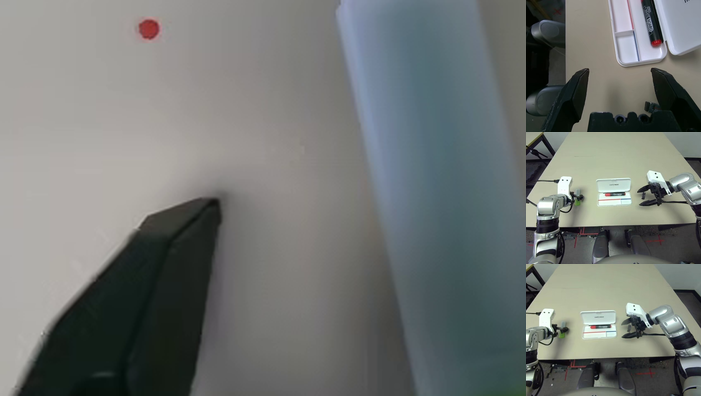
[request] How far from the camera would you say the green-and-white stick at pixel column 452, row 219 is?
[reply] 0.107 m
[request] How far from the camera would you say point column 153, row 75 is?
[reply] 0.128 m
[request] How far from the camera would you say point column 19, row 179 is?
[reply] 0.131 m
[request] How far from the camera would you say point column 293, row 143 is?
[reply] 0.121 m
[request] How far from the camera would you say point column 506, row 135 is?
[reply] 0.111 m
[request] How far from the camera would you say point column 131, row 177 is?
[reply] 0.127 m
